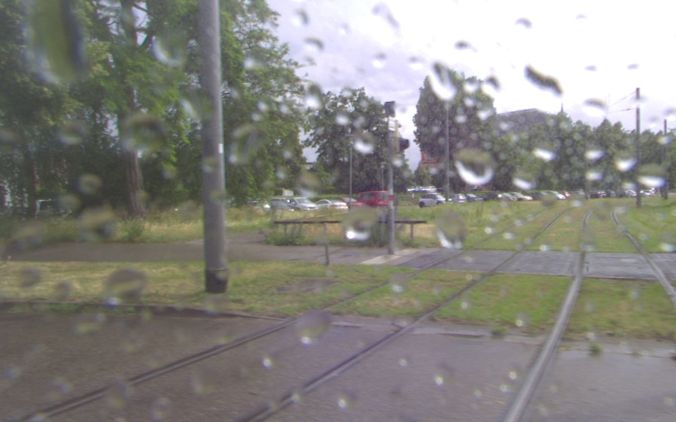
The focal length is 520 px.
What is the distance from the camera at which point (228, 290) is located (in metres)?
8.25

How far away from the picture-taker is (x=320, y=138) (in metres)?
74.7

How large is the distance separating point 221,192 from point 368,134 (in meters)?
68.2

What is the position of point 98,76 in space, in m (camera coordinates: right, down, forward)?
(-5.30, -2.91, 12.28)

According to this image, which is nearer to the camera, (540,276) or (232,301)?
(232,301)

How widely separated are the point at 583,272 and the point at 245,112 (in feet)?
67.8

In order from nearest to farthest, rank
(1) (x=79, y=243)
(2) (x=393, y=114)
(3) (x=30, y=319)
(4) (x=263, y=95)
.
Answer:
(3) (x=30, y=319), (2) (x=393, y=114), (1) (x=79, y=243), (4) (x=263, y=95)

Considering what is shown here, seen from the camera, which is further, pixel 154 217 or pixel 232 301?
pixel 154 217

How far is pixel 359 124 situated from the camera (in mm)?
75019

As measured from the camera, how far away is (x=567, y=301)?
282 inches

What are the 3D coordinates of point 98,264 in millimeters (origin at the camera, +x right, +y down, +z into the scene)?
(-5319, 1169, 12411)

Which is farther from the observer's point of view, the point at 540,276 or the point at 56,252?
the point at 56,252

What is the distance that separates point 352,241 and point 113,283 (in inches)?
313

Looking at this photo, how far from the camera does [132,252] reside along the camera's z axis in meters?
15.3

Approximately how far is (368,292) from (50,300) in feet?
15.2

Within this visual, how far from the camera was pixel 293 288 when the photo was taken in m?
8.74

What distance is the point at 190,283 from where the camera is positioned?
9111 millimetres

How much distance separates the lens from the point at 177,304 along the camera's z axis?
749cm

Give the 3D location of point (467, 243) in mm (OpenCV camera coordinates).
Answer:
(4018, 983, 15639)

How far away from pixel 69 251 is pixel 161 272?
21.5ft

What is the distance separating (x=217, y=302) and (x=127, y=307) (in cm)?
124

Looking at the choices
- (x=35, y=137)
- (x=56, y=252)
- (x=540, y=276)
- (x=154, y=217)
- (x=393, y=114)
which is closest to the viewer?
(x=540, y=276)

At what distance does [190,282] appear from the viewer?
9222mm
